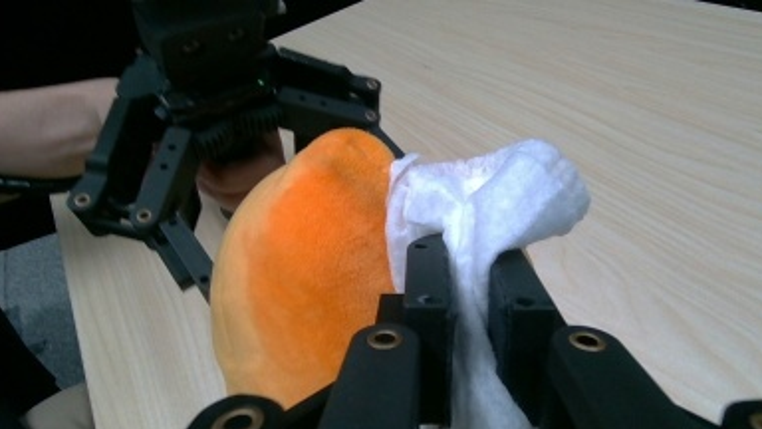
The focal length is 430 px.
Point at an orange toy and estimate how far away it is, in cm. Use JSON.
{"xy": [300, 277], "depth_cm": 10.6}
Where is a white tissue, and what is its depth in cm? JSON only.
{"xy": [503, 199], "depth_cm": 9.9}
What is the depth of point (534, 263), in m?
0.24
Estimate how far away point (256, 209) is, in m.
0.11
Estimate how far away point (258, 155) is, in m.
0.21
